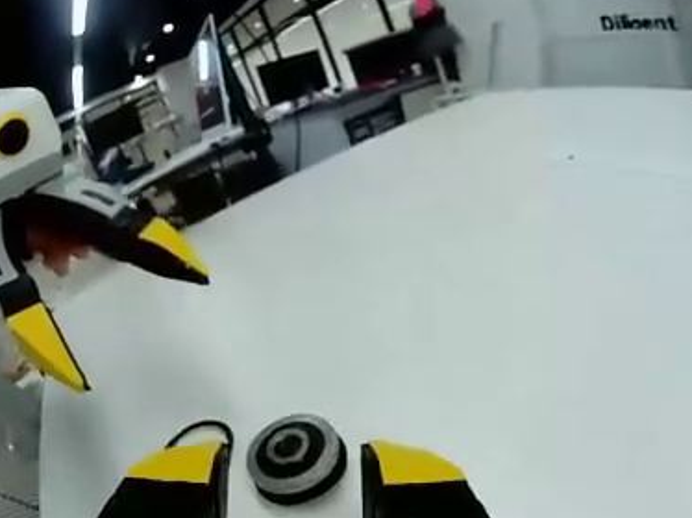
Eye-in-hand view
Q: Depth reading at pixel (247, 491)? Report lengths in cm. Digits only.
A: 15.6
Q: Is pixel (383, 504) in excess of 4.8 cm from the lens? Return a boolean.
A: true
Q: Which object has the greater depth, pixel (563, 480) or pixel (489, 437)?
A: pixel (489, 437)
